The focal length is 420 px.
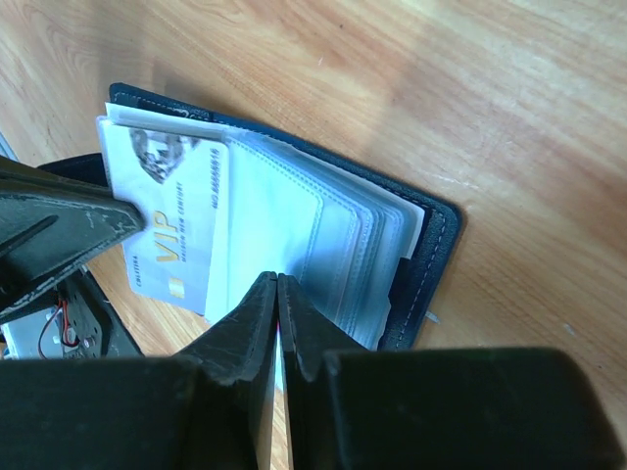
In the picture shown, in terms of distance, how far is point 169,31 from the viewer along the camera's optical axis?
179mm

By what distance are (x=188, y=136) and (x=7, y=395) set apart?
133 millimetres

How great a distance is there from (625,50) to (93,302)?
14.31 inches

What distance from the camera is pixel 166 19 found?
17.8cm

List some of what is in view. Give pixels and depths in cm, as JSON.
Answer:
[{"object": "silver-grey credit card", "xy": [168, 230], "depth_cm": 17.8}]

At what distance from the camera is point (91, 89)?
0.246 metres

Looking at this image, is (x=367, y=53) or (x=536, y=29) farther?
(x=367, y=53)

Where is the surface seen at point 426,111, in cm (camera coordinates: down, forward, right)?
(-3.3, 11.4, 3.0)

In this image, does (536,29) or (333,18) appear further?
(333,18)

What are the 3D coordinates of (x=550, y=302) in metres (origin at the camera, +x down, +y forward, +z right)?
(0.016, 0.107, 0.058)

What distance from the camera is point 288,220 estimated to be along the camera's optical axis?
14.1cm

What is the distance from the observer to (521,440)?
31 millimetres

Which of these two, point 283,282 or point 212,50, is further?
point 212,50

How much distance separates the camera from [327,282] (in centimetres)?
13.7

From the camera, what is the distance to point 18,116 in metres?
0.365

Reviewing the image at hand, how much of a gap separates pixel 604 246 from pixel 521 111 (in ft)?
0.115

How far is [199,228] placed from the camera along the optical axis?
0.171 meters
